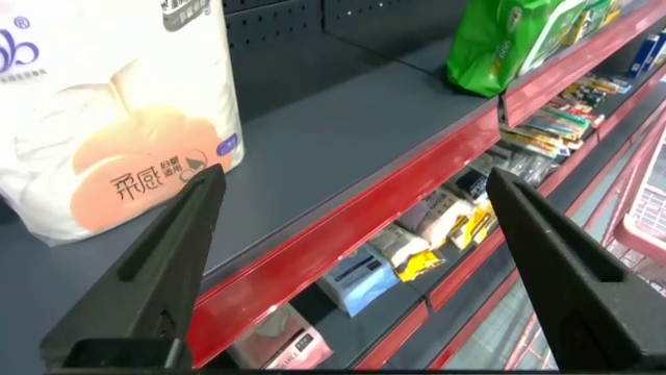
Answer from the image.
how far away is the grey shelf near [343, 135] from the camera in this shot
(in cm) About 32cm
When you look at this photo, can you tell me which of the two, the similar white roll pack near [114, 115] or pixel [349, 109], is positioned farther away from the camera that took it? Pixel [349, 109]
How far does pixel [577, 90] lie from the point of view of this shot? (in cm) About 117cm
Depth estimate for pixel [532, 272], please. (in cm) About 10cm
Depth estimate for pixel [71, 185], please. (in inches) About 8in
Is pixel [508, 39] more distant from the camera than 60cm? No
